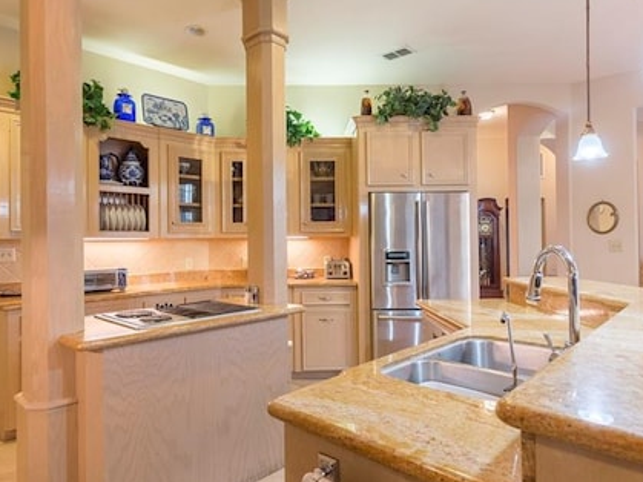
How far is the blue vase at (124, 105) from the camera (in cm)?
383.0
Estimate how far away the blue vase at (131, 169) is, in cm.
385.0
